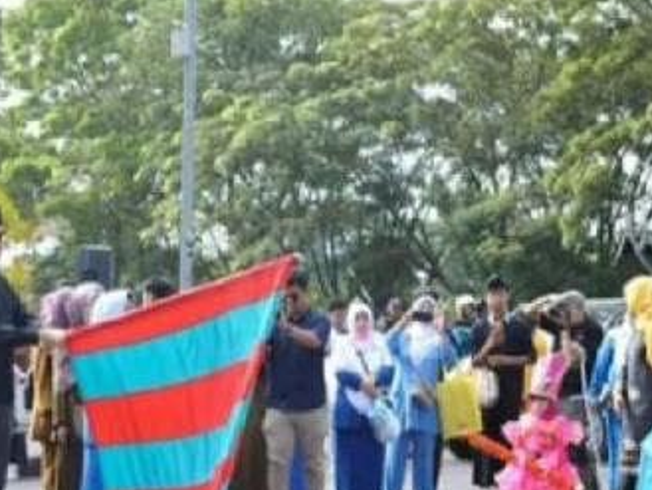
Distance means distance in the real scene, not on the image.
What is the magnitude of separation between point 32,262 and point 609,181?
1291cm

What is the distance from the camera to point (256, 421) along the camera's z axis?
1085 cm

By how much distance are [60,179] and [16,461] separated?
23591 mm

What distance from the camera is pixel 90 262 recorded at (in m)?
14.8

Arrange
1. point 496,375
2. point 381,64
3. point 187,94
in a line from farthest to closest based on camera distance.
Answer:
point 381,64 → point 187,94 → point 496,375

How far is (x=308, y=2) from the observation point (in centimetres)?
3708

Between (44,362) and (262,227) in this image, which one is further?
(262,227)

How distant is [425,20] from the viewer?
106 ft

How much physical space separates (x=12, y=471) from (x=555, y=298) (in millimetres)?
5192

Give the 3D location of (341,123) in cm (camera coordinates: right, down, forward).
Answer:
(34, -263, 3524)

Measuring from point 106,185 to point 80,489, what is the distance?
1046 inches

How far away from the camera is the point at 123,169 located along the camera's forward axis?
36.2m

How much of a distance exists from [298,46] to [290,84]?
5.41 feet

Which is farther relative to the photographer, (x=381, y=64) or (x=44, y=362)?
(x=381, y=64)

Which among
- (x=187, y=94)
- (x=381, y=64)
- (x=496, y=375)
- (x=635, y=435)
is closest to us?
(x=635, y=435)

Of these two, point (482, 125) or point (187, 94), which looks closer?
point (187, 94)

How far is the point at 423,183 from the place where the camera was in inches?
1466

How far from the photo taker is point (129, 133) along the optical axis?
1440 inches

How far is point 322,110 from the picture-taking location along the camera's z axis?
3501 cm

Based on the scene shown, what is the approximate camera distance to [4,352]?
7.73 meters

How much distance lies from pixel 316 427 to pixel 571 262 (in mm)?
27128

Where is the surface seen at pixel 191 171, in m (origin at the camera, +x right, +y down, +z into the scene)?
(-1.93, -1.05, 23.06)

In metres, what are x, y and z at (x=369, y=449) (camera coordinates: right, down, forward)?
(0.31, 1.44, 11.39)
